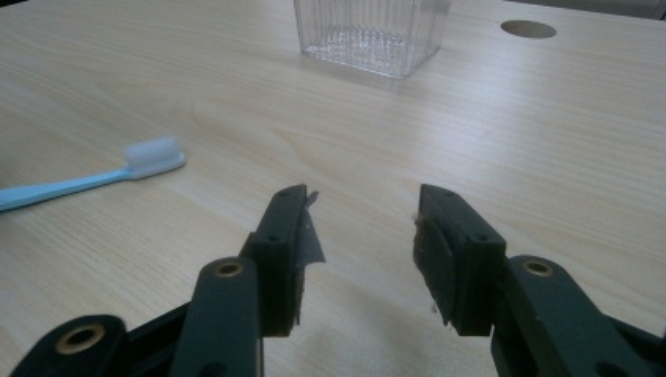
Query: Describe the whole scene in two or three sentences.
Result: Two black gripper fingers reach over a light wood-grain table, with nothing held between them. A light blue toothbrush with a pale head lies on the left, partly out of view. A clear ribbed plastic container stands at the back, and there is a round hole in the table at the upper right.
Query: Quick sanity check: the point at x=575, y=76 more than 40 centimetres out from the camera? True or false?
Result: False
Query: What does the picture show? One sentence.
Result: A black gripper is above a light wooden table with a blue toothbrush and a clear plastic container on it.
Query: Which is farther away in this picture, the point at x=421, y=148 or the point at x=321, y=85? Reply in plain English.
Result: Looking at the point at x=421, y=148 and the point at x=321, y=85, the one further back is the point at x=321, y=85.
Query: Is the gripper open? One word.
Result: Yes
